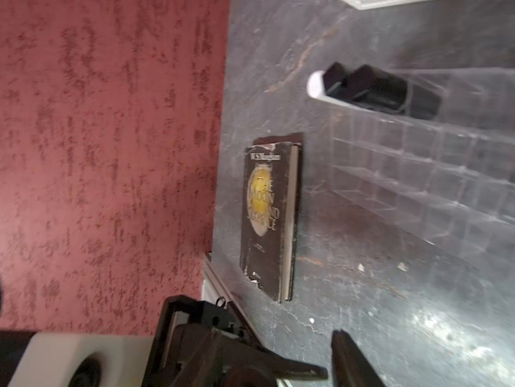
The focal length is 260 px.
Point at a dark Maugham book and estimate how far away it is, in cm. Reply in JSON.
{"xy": [271, 161], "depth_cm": 39.2}
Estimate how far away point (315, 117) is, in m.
0.337
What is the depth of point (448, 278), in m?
0.204
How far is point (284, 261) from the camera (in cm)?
37.0
